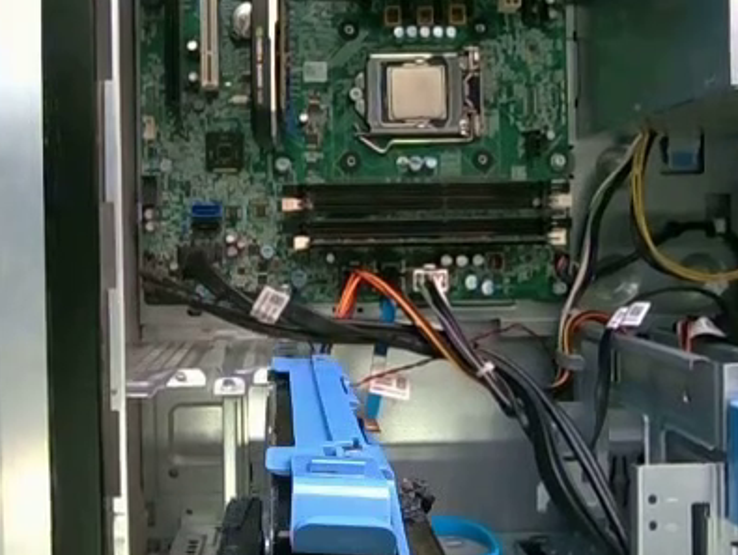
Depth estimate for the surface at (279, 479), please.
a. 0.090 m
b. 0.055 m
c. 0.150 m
c
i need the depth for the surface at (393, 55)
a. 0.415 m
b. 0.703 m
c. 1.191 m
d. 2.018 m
a
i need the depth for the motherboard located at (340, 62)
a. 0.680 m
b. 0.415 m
b
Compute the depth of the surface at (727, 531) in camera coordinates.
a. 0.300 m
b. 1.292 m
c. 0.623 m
a
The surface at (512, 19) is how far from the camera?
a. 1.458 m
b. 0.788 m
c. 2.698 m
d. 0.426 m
d
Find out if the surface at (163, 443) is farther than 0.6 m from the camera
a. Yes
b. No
b
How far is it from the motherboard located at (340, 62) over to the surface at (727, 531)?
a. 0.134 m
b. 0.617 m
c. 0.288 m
c
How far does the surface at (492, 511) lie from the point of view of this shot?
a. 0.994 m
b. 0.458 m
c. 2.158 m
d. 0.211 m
b
